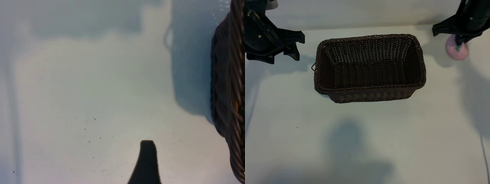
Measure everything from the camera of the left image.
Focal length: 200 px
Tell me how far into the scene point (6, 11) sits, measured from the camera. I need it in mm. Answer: 259
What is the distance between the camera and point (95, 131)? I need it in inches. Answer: 11
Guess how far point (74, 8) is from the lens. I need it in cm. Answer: 26
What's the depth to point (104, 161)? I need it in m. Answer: 0.30
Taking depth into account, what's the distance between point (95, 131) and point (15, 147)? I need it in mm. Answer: 117
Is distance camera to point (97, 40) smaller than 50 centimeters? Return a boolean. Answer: true
